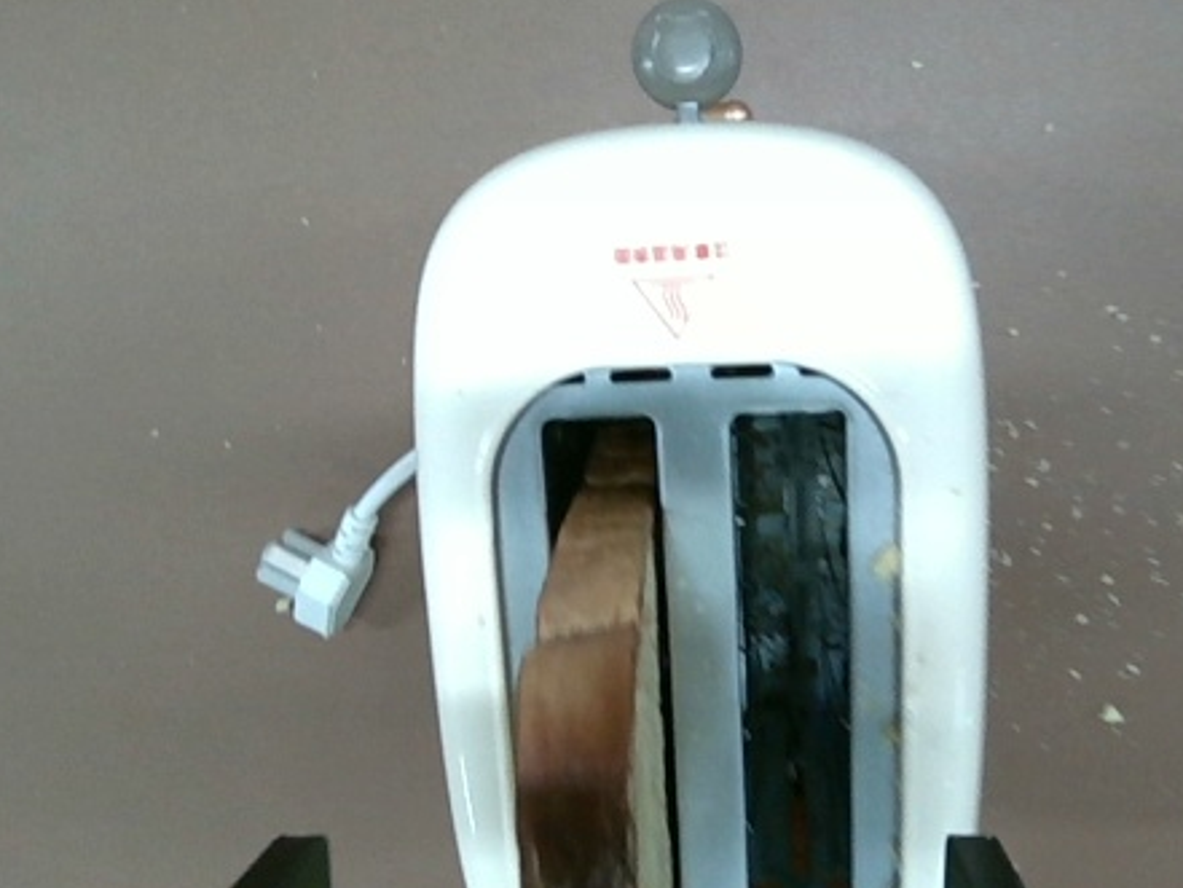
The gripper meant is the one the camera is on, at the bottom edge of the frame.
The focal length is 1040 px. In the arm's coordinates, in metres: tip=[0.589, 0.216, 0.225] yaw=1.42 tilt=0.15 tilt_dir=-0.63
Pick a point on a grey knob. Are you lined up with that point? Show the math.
Grey knob: pixel (688, 52)
Going straight down, the gripper lands at: (642, 848)
Gap right in the image ≈ 0.003 m
Gap up in the image ≈ 0.135 m
Image right, in the arm's axes = (cos(yaw), sin(yaw)) = (cos(1.42), sin(1.42)) = (0.150, 0.989)
Image up, in the arm's axes = (-sin(yaw), cos(yaw)) = (-0.989, 0.150)
Move = gap right × image right + gap up × image up = 0.003 × (0.150, 0.989) + 0.135 × (-0.989, 0.150) = (-0.133, 0.023) m
Goal = tip + move = (0.589, 0.216) + (-0.133, 0.023) = (0.456, 0.239) m
Distance to move = √((-0.133)² + 0.023²) = 0.135 m
Lined up (within 0.02 m)? 0.135 ≥ 0.02, so no
